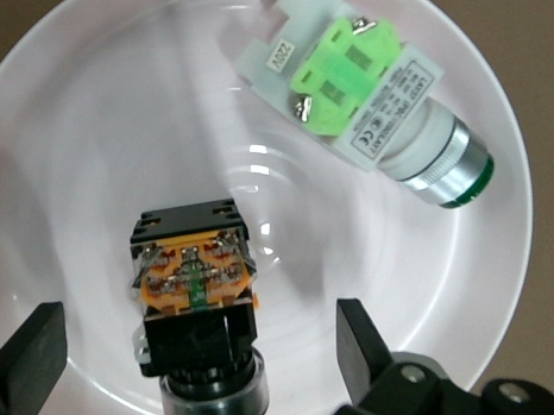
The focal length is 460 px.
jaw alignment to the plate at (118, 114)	Left: 2.5 cm, up: 7.0 cm.
